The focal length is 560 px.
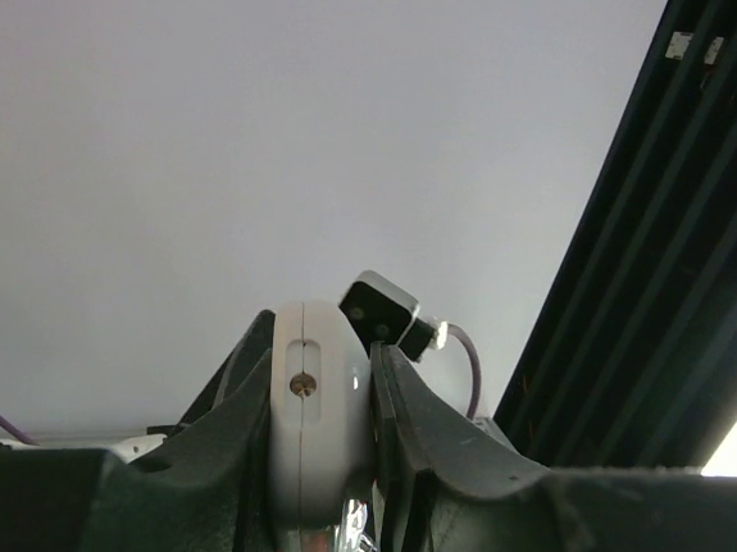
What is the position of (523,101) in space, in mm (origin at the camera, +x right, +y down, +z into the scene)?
(212, -240, 778)

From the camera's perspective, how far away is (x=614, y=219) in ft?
7.48

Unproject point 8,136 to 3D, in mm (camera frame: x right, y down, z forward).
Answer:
(-394, -153, 580)

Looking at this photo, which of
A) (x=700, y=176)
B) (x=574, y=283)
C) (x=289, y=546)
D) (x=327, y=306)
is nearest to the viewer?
(x=289, y=546)

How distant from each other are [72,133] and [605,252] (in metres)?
2.17

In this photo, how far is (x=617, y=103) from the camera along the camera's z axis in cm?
83.4

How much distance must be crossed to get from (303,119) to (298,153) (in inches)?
1.67

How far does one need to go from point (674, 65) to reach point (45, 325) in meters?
2.28

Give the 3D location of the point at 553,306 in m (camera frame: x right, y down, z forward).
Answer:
(0.811, 0.137, 2.500)

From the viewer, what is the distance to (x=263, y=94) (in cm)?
65.3

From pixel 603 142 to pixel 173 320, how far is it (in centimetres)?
68.7

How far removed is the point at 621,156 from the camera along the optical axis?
89.71 inches

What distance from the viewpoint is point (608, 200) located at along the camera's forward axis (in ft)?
7.70

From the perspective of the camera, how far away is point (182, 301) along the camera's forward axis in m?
0.75

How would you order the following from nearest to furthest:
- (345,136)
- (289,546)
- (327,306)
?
(289,546), (327,306), (345,136)

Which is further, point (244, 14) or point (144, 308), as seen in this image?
point (144, 308)

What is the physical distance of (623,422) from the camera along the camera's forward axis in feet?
6.87

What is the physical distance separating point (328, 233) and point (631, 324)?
5.641 ft

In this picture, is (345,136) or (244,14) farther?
(345,136)

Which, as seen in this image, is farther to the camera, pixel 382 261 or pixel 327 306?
pixel 382 261

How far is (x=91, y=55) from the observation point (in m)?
0.57

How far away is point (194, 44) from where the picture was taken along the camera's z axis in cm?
60.1

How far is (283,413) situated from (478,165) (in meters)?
0.75
